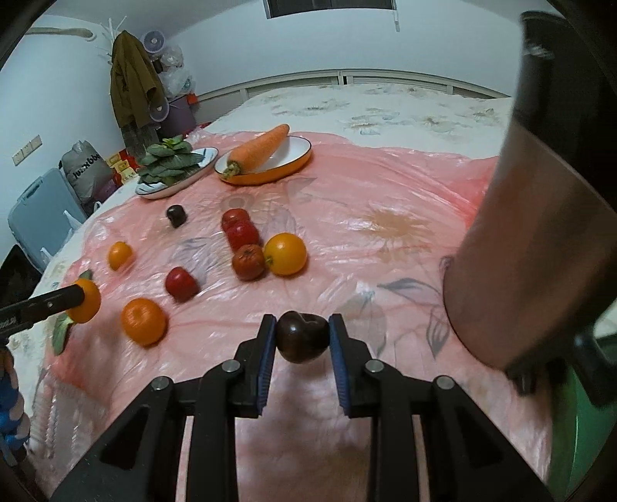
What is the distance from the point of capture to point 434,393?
6.1cm

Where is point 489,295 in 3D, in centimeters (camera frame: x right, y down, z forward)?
(12.7, 2.4, 12.3)

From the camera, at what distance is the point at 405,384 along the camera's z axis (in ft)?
0.213

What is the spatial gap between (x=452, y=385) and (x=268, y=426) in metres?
0.112

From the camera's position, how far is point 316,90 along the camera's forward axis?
0.911 metres

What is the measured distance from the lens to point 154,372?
151mm

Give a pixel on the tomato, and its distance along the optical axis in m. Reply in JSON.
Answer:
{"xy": [285, 254], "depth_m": 0.202}

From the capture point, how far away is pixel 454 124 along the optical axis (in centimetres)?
48.1

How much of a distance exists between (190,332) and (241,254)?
0.082 meters

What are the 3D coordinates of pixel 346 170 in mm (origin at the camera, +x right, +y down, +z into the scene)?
(64, -128, 322)

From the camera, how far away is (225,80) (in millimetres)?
1501

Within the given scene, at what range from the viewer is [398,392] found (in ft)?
0.203

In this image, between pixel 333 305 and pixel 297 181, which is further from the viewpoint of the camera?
pixel 297 181

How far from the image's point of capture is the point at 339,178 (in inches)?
12.15

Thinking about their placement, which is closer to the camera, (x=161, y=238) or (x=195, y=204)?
(x=161, y=238)

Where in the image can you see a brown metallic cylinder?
(532,247)

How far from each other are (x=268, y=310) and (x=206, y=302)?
0.060 m

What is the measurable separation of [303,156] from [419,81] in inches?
64.65

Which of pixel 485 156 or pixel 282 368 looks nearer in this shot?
pixel 282 368
